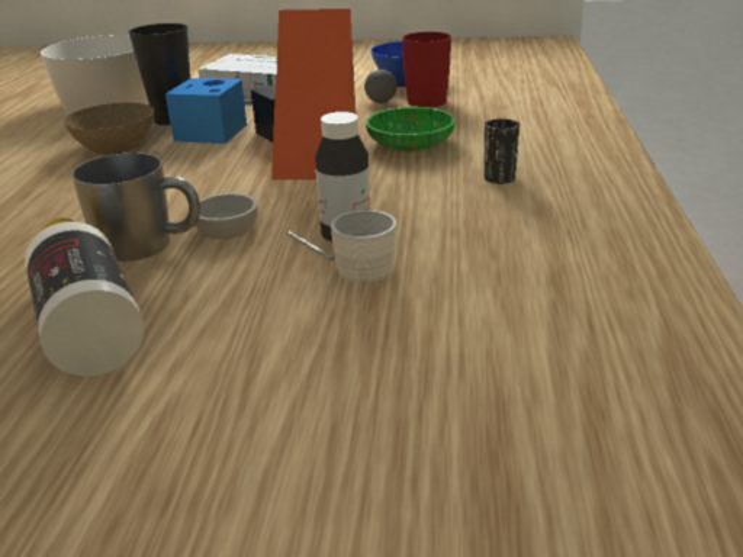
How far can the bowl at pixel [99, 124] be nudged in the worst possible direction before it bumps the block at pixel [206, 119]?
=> Approximately 17 millimeters.
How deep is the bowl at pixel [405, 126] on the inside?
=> Approximately 23 millimeters.
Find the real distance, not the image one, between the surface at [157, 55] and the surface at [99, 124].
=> Approximately 108 millimeters.
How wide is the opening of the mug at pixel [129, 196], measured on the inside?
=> Approximately 70 millimeters.
